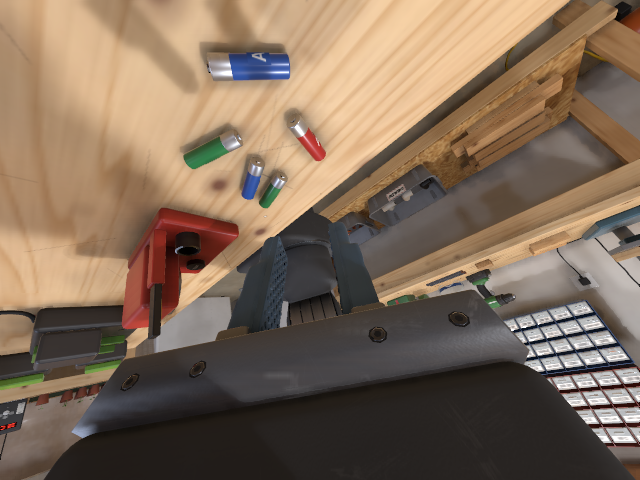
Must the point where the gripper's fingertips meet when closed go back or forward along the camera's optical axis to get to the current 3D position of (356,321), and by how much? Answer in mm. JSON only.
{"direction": "back", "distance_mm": 90}

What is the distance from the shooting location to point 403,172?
146.1 cm

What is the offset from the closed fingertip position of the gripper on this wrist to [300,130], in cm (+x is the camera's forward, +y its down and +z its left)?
(3.5, -9.2, 0.7)

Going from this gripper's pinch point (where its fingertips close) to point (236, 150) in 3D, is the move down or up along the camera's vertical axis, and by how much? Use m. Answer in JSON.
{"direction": "up", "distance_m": 0.082}

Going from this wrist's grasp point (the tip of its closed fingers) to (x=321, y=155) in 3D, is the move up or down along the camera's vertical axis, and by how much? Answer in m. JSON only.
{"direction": "up", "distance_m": 0.083}

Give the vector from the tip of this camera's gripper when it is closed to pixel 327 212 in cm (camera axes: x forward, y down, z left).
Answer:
(160.3, -21.3, -6.6)

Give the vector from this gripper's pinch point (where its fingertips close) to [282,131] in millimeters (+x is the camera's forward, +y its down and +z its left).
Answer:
(46, -97, 24)

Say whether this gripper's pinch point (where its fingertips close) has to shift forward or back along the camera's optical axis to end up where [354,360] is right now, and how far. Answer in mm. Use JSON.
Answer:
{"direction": "back", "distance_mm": 99}

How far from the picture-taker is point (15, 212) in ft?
0.661

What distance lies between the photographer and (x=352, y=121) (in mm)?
210

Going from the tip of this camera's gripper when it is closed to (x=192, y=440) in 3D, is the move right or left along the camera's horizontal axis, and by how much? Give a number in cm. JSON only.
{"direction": "left", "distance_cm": 1.8}

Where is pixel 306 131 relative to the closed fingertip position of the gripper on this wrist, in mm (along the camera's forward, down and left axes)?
(39, -93, 3)

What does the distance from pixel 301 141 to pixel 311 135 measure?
0.010m

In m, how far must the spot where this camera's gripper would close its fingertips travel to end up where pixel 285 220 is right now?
0.181

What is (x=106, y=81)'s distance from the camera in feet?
0.456

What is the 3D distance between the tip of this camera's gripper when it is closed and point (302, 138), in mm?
99

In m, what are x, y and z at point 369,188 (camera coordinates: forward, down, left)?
(1.543, -0.348, -0.335)

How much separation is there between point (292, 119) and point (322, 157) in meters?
0.048

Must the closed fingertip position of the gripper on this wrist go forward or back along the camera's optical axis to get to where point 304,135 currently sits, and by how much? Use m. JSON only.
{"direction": "forward", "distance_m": 0.040}
